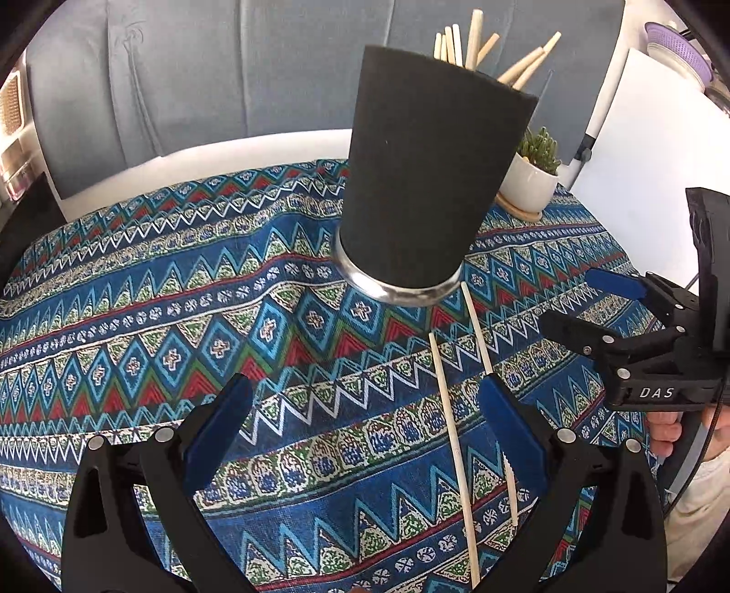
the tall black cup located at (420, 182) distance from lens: 13.8 centimeters.
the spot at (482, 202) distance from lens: 15.4 centimeters.
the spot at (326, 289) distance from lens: 20.8 centimeters.
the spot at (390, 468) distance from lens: 13.9 centimeters.
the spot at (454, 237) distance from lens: 17.2 centimeters.
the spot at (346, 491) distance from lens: 12.7 centimeters.
